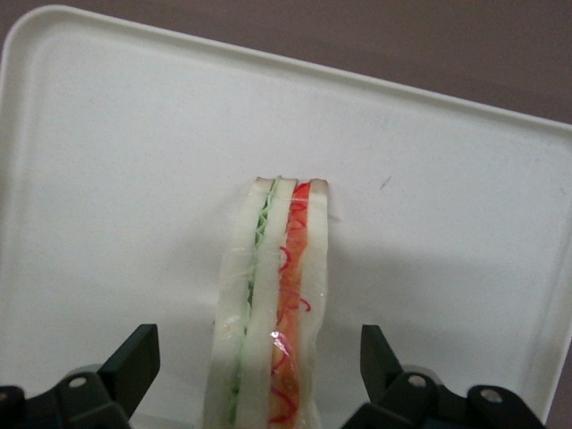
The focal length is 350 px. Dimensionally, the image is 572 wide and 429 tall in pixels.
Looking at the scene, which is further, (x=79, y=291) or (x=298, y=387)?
(x=79, y=291)

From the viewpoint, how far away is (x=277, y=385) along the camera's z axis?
0.442ft

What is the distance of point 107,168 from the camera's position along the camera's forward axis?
0.221 meters

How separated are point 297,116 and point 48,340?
0.721ft

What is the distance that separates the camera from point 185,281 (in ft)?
0.747

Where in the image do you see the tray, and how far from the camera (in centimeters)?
(135, 179), 22.2 centimeters

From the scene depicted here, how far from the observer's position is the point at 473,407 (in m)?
0.094

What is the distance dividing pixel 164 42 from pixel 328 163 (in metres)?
0.128

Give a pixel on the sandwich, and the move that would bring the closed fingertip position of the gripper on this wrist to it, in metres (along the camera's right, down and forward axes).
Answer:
(273, 305), offset (0.006, -0.017, -0.020)

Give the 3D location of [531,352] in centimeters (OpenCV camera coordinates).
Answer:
(16.4, 9.0, 23.3)

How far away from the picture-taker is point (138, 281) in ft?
0.746

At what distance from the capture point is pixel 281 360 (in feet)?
0.446

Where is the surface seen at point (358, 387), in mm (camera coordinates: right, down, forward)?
(48, 114, 234)

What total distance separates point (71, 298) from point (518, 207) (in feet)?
0.983

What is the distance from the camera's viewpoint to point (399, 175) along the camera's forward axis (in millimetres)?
223

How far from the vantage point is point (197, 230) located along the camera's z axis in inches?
8.86

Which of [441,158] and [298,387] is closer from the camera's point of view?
[298,387]

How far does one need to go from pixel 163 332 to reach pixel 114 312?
34mm
